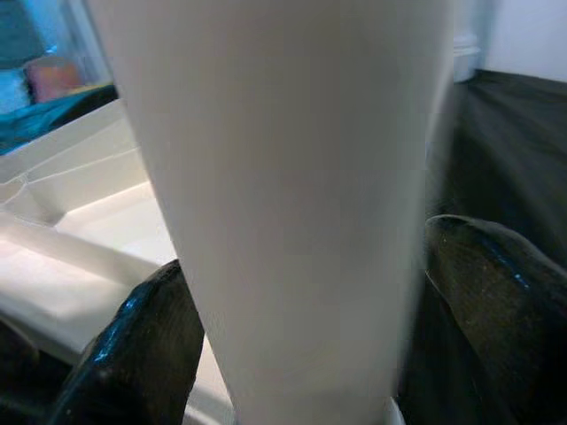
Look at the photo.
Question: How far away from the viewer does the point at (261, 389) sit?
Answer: 72 mm.

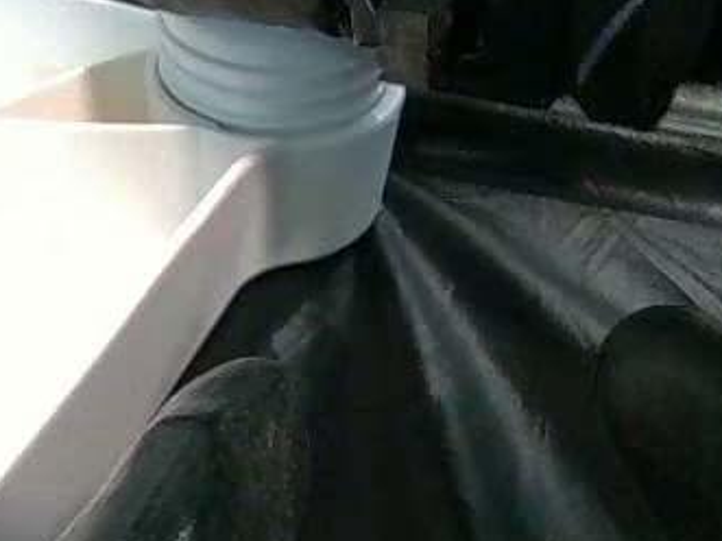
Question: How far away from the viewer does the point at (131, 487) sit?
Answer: 69 mm.

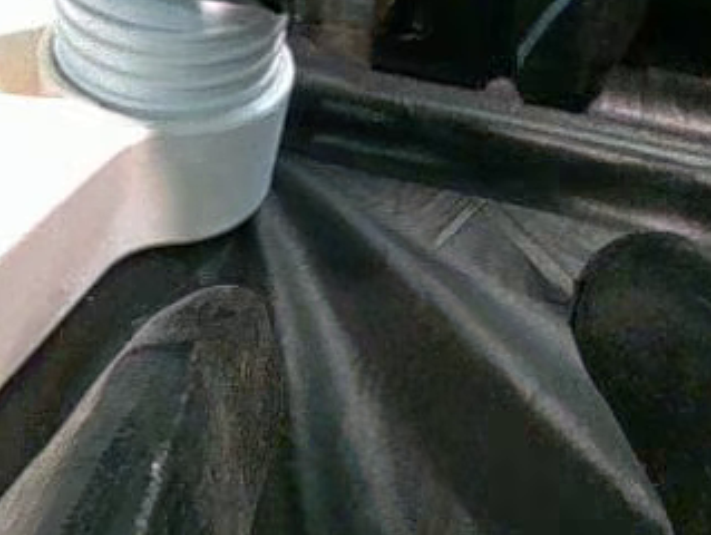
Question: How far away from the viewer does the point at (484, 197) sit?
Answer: 241 mm.

